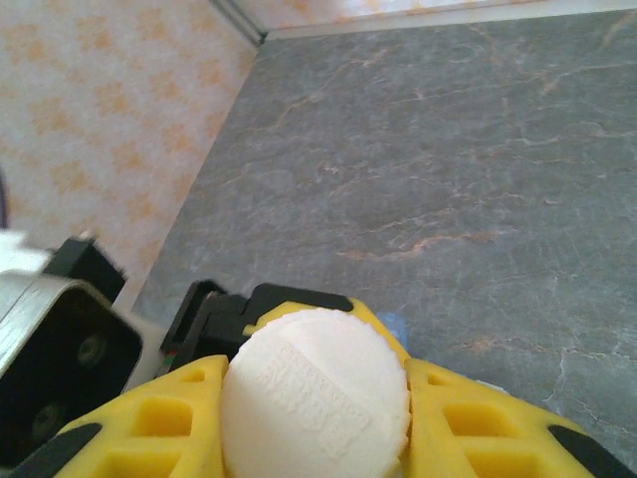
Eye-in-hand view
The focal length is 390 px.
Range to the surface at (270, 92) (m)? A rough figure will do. 0.65
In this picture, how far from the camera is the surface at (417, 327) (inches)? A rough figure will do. 15
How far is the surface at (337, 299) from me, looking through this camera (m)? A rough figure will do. 0.14
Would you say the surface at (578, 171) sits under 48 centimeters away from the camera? yes
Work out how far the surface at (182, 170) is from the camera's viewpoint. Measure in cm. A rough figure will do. 75
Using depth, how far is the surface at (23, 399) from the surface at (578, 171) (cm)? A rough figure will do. 40
